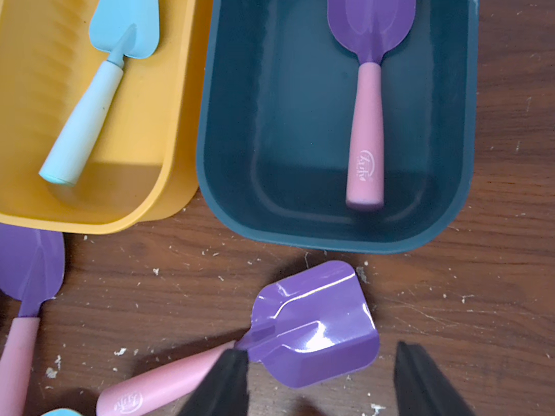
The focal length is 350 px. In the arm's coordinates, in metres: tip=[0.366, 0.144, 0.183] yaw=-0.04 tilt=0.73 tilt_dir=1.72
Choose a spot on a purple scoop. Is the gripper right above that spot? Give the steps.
Purple scoop: pixel (313, 325)
Spot straight below the gripper: (342, 308)
Offset right in the picture ~ -0.021 m
Offset up in the picture ~ -0.011 m
Picture right, in the arm's axes = (cos(yaw), sin(yaw)) = (cos(-0.04), sin(-0.04)) = (0.999, -0.040)
Picture up, in the arm's axes = (-sin(yaw), cos(yaw)) = (0.040, 0.999)
Move = offset right * picture right + offset up * picture up = -0.021 * (0.999, -0.040) + (-0.011) * (0.040, 0.999) = (-0.021, -0.010) m
New position = tip + move = (0.366, 0.144) + (-0.021, -0.010) = (0.345, 0.134) m
Distance to move = sqrt((-0.021)**2 + (-0.010)**2) = 0.023 m
Lined up (within 0.02 m)? 0.023 >= 0.02, so no
